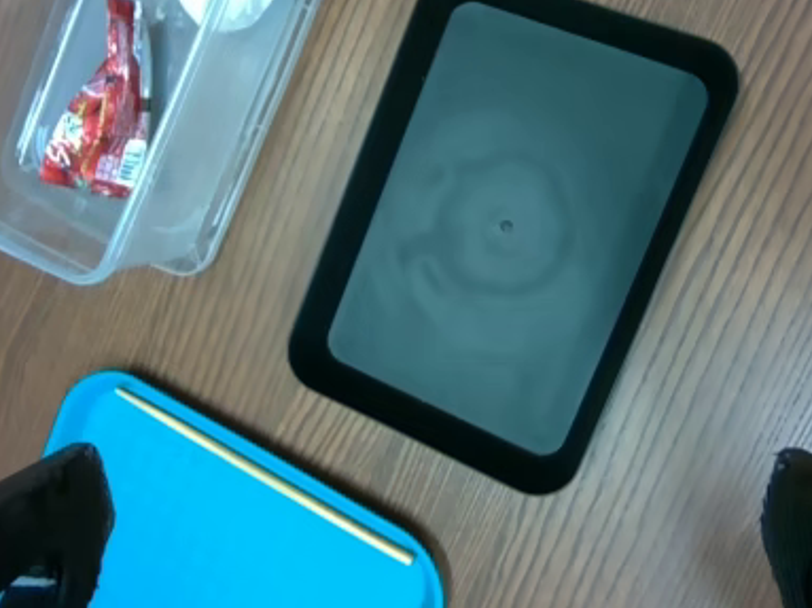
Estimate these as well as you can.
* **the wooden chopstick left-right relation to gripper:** left
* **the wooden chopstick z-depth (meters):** 0.468
